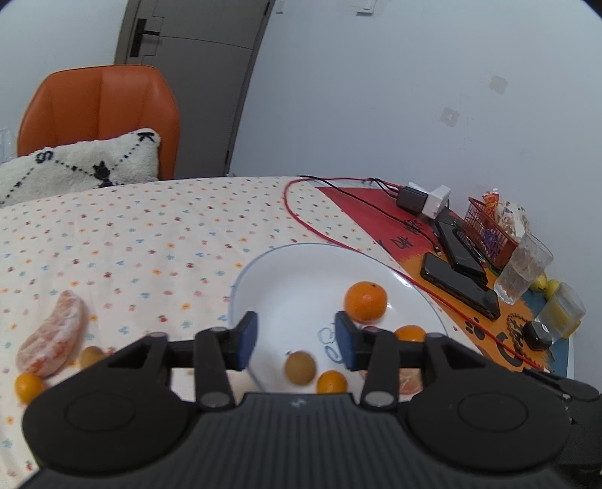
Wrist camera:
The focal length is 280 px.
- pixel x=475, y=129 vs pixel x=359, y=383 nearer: Pixel x=359, y=383
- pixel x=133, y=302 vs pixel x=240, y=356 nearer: Pixel x=240, y=356
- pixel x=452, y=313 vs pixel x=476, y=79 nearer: Pixel x=452, y=313
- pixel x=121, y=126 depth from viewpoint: 60.9 cm
